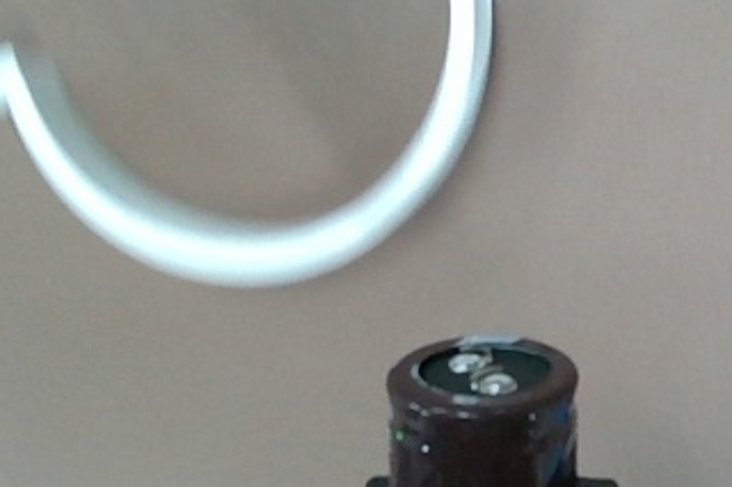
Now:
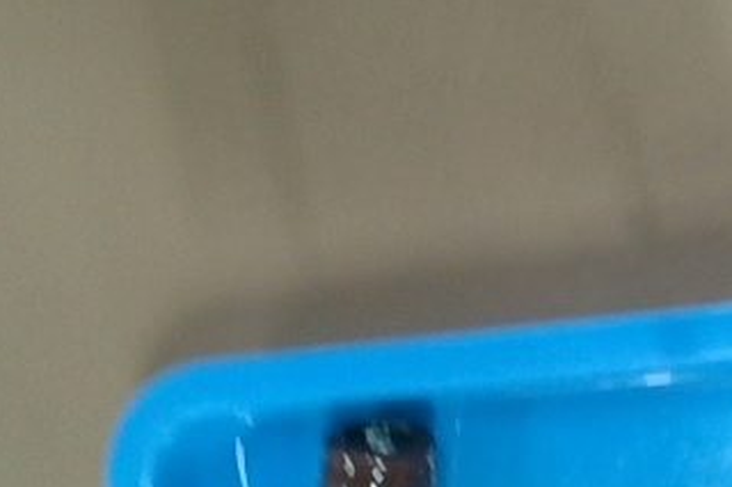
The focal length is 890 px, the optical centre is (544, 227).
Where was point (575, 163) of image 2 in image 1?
out of view
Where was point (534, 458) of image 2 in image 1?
out of view
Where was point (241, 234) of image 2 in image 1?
out of view
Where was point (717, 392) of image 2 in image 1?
out of view
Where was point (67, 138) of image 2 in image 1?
out of view
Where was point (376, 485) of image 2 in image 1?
out of view
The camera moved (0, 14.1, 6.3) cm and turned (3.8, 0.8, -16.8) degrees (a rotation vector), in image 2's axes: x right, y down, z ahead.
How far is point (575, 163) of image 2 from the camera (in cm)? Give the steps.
Same point in image 1: out of view, so can't triangulate
Estimated depth ~ 24.1 cm
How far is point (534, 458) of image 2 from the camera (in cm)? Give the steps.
Same point in image 1: out of view, so can't triangulate
Estimated depth ~ 24.8 cm
